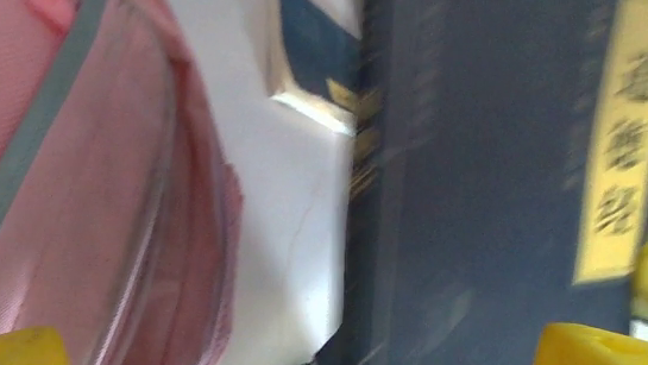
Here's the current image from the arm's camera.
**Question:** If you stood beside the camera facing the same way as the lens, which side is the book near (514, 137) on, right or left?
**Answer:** right

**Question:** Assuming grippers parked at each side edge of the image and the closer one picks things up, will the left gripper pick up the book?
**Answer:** no

